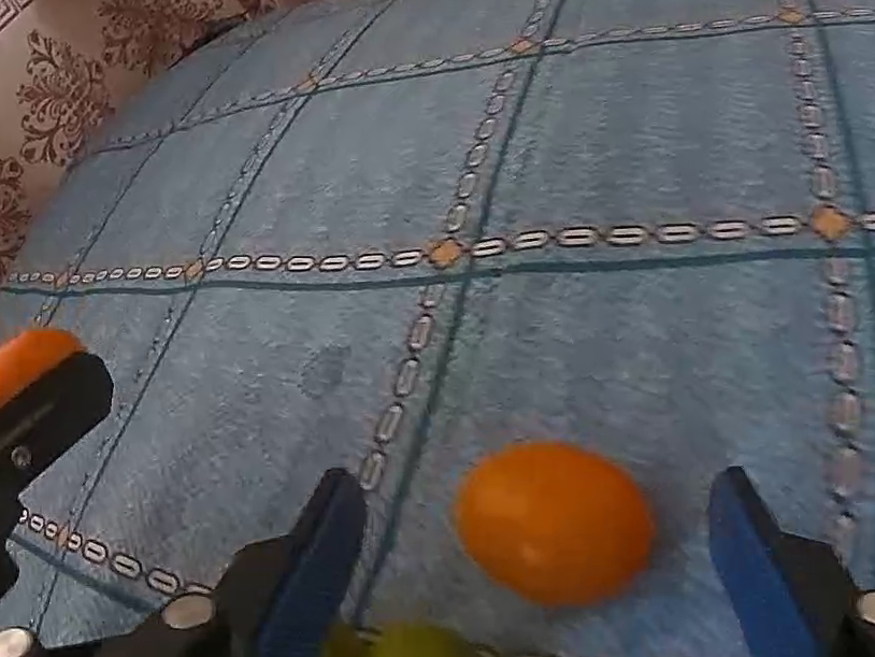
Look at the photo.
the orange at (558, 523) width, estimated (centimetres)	4.2
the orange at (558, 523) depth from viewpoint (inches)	5.1
